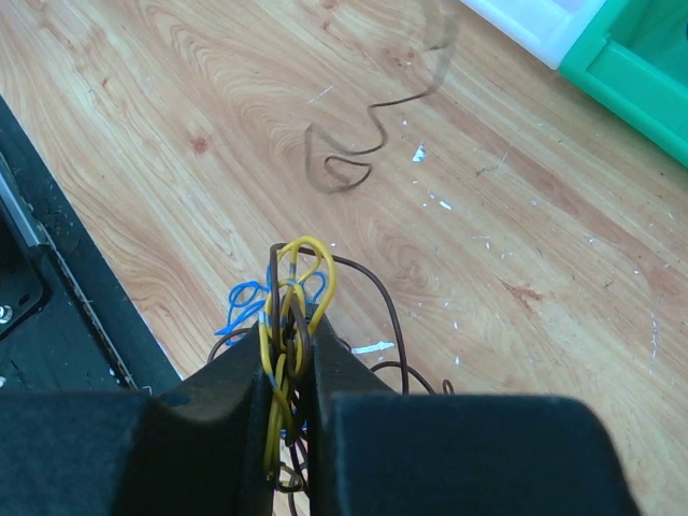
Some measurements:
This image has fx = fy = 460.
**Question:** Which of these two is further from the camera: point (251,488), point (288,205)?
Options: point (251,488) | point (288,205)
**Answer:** point (288,205)

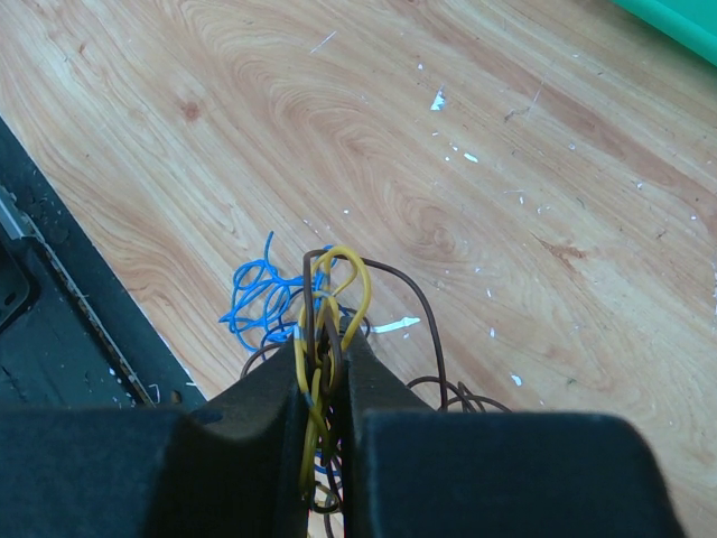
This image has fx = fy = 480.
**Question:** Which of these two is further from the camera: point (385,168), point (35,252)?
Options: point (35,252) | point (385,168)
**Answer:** point (35,252)

